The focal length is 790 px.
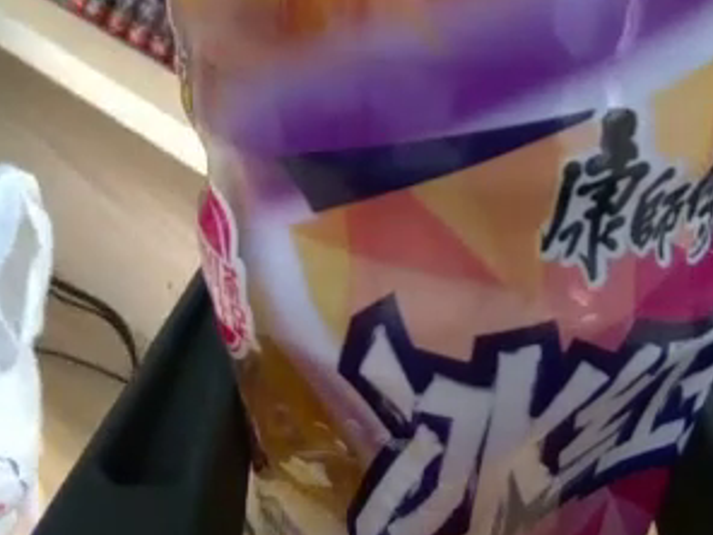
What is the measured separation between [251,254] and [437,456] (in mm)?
27

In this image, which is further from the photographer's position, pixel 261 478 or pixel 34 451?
pixel 34 451

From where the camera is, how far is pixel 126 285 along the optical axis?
0.61 meters

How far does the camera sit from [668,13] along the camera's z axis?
5.8 cm

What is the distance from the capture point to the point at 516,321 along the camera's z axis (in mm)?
69

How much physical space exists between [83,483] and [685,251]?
0.06 metres

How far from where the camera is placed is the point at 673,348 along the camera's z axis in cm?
7.5

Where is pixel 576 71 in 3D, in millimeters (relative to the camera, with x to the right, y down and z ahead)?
(16, -15, 58)

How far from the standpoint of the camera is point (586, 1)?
0.185ft

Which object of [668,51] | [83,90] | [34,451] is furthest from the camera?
[83,90]

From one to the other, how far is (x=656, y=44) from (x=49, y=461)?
1.444 feet

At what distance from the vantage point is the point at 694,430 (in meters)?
0.09

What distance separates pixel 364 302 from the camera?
0.07m

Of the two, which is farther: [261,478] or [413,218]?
[261,478]

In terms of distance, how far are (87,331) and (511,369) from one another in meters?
0.54

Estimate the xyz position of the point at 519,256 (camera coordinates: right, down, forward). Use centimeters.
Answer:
(1.4, -0.1, 6.6)

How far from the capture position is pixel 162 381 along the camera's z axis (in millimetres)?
95

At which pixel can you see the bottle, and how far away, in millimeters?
(507, 256), 66 millimeters
